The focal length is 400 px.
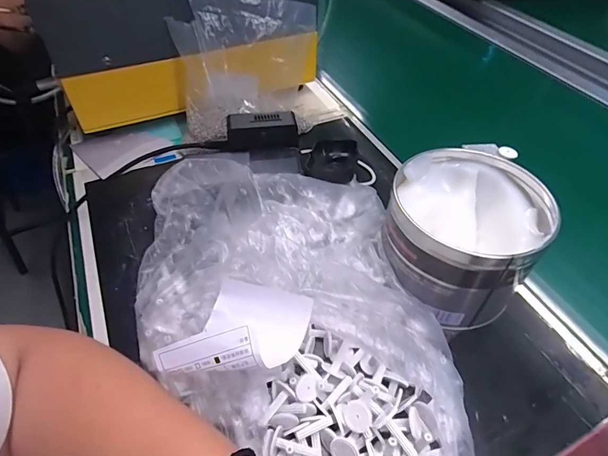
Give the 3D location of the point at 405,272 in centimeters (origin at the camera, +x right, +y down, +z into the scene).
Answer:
(8.6, 3.8, 33.7)

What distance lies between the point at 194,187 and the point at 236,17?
220 millimetres

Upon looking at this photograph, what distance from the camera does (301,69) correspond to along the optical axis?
1.763ft

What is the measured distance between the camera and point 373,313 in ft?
0.947

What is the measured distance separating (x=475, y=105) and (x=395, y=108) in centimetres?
34.4

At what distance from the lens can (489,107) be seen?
1.746 meters

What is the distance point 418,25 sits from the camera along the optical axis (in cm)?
149.3

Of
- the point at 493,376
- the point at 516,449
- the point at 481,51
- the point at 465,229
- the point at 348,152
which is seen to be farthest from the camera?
the point at 481,51

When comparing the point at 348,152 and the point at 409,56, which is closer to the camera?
the point at 348,152

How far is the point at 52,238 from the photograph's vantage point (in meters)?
1.222

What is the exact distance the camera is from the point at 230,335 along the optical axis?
0.244 metres

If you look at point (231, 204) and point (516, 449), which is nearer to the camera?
point (516, 449)

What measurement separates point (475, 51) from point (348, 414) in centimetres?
166.1

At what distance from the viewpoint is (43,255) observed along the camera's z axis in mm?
1242

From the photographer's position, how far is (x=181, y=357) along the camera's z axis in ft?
0.832

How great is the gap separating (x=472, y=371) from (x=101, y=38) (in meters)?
0.745

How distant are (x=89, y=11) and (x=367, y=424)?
66.1 centimetres

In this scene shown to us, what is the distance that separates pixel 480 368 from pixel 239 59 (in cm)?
45.0

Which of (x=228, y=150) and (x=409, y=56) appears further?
(x=409, y=56)

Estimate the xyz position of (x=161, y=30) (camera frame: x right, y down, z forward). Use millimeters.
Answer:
(-234, -326, 662)

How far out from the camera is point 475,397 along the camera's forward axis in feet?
1.021

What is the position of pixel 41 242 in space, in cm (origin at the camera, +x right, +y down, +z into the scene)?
(-80.1, 4.4, 122.4)

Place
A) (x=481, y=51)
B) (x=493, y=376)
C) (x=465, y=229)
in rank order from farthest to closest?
(x=481, y=51) > (x=465, y=229) > (x=493, y=376)
